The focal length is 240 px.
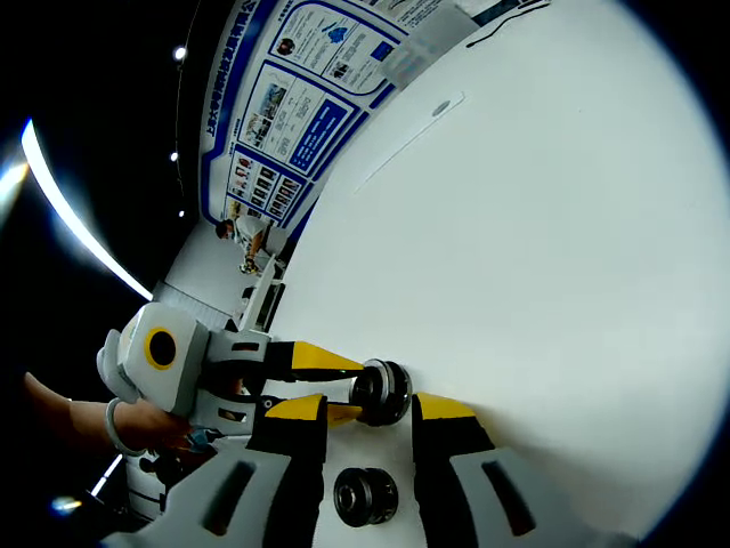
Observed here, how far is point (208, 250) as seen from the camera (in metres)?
3.900

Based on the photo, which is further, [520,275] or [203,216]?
[203,216]

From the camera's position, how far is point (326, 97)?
5.612ft

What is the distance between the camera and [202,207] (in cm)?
356.2

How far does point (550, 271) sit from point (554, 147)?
0.303 ft

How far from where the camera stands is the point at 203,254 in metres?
3.852

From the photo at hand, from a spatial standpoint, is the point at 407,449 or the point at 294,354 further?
the point at 294,354

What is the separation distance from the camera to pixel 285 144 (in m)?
2.260

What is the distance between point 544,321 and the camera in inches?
3.36

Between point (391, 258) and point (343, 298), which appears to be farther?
point (343, 298)

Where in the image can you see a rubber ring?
[399, 395]

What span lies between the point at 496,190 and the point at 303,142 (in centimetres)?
264.6

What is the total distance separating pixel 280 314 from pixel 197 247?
15.012 ft

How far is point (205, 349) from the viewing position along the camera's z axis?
5.66 inches

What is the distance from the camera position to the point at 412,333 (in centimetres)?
15.8

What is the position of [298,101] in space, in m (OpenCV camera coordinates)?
(-0.678, -1.723, 1.752)

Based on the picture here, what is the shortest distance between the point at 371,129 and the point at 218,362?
0.890 metres

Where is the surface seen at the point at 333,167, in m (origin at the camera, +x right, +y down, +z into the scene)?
(-0.405, -1.296, 2.491)
